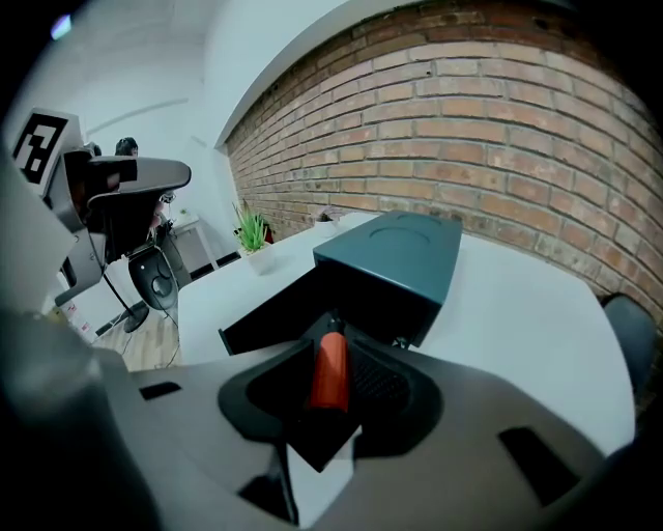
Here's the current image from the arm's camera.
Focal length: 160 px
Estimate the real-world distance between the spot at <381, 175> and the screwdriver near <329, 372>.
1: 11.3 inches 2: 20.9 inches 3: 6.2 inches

2

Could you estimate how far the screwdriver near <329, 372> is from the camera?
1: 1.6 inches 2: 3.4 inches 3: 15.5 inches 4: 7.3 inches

2

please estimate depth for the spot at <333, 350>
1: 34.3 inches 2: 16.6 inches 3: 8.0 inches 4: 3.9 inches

4

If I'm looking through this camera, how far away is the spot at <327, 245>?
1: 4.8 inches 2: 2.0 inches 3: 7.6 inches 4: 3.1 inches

3

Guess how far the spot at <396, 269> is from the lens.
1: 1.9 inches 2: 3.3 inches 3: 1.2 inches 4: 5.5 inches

4

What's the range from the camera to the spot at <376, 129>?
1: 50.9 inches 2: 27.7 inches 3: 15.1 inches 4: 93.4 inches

3

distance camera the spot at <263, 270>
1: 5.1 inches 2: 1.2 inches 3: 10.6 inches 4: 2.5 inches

3

